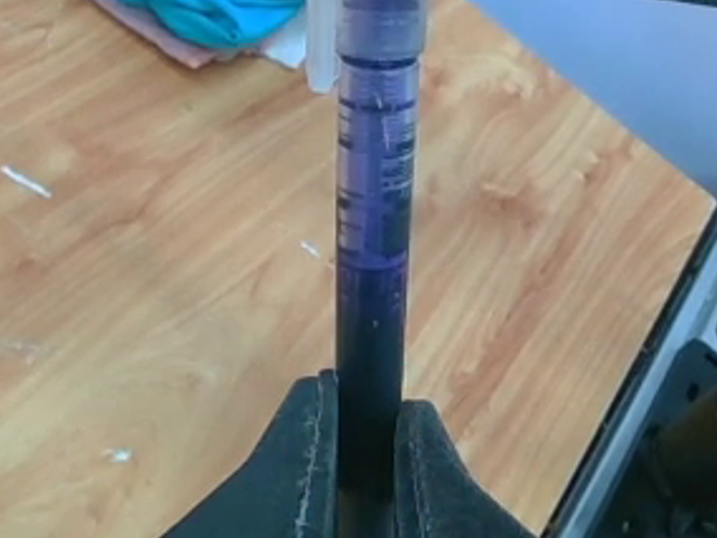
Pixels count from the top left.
point column 703, row 34 z distance from camera: 71 cm
point column 21, row 46 minus point column 82, row 478 depth: 12 cm
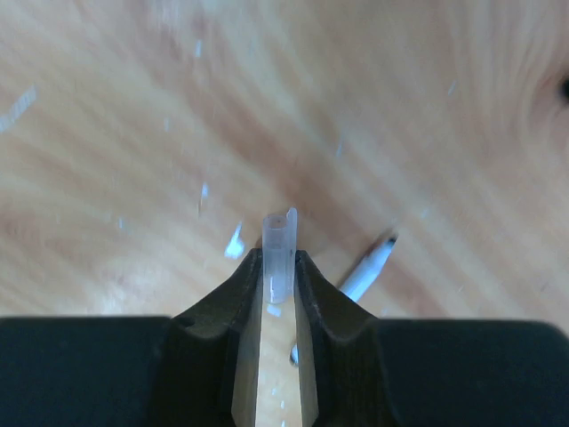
point column 260, row 139 z distance from camera: 13 cm
point column 456, row 157 minus point column 147, row 20 depth: 2 cm
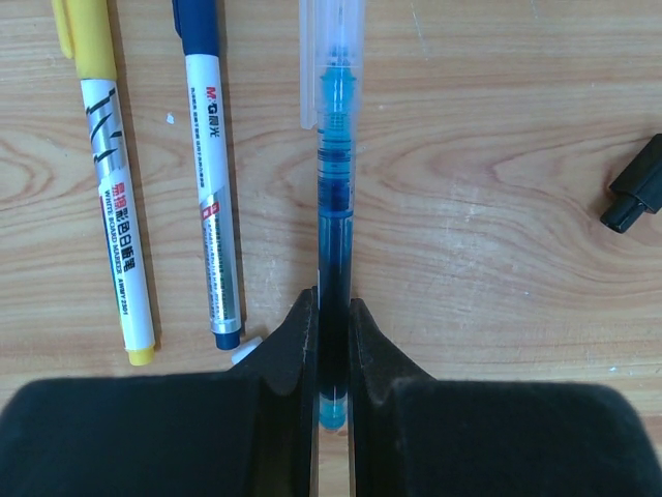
point column 96, row 346 z distance from camera: 16 cm
point column 201, row 361 minus point column 350, row 164 depth: 6 cm
